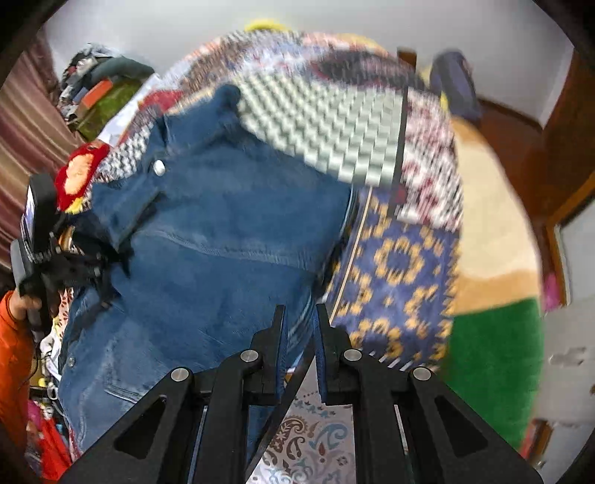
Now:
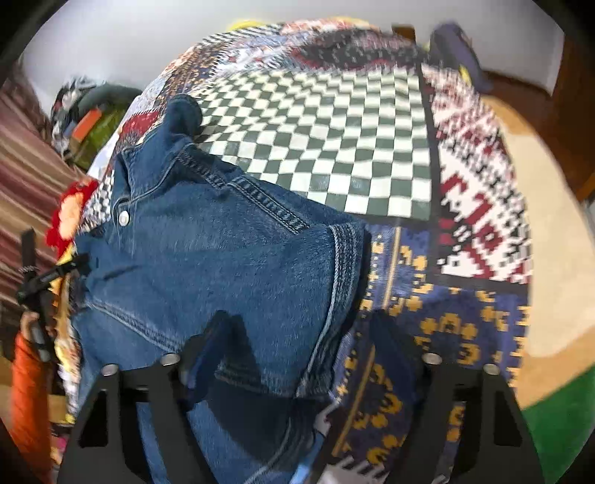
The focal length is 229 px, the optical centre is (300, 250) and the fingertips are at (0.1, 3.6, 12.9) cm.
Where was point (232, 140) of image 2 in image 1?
[262, 123]
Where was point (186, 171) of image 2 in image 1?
[229, 137]
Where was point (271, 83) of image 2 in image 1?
[292, 84]
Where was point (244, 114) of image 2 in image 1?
[270, 104]
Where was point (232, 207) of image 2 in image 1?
[263, 166]
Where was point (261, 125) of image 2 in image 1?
[284, 116]
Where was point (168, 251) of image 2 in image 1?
[207, 191]
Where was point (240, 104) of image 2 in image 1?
[267, 95]
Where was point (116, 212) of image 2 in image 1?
[151, 164]
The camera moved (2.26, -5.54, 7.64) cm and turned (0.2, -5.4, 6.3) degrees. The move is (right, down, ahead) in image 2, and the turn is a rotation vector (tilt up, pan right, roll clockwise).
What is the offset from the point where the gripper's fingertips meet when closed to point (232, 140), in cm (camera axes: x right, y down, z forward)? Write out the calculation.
In image 1: (262, 123)
Lens distortion: noticeable, but triangulation still works here
With the camera's turn undone = (262, 123) rotated by (-0.2, 5.4, -6.3) degrees = (271, 129)
Parallax in x = 271 - 232 = 39 px
Pixels from centre = 271 - 300 = -29 px
Depth = (focal length · move right - pixels from centre · move ahead) / parallax = (229 · 2.26 - (-29) · 7.64) / 39 = (517.54 - (-221.56)) / 39 = 739.1 / 39 = 19.0 cm
Right of the camera ≈ -6.3 cm
Down from the camera ≈ -10.3 cm
Offset = (right, down, depth) - fingertips = (-6.3, -10.3, 19.0) - (0.1, 3.6, 12.9) = (-6.4, -13.9, 6.1) cm
Between the fingers? no
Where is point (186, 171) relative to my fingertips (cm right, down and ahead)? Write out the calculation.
In image 1: (229, 137)
Lens distortion: noticeable, but triangulation still works here
With the camera's turn undone = (229, 137) rotated by (-0.2, 5.4, -6.3) degrees = (241, 148)
Parallax in x = 241 - 186 = 55 px
Pixels from centre = 241 - 300 = -59 px
Depth = (focal length · move right - pixels from centre · move ahead) / parallax = (229 · 2.26 - (-59) · 7.64) / 55 = (517.54 - (-450.76)) / 55 = 968.3 / 55 = 17.6 cm
Right of the camera ≈ -10.1 cm
Down from the camera ≈ -7.0 cm
Offset = (right, down, depth) - fingertips = (-10.1, -7.0, 17.6) - (0.1, 3.6, 12.9) = (-10.2, -10.6, 4.7) cm
Between the fingers? no
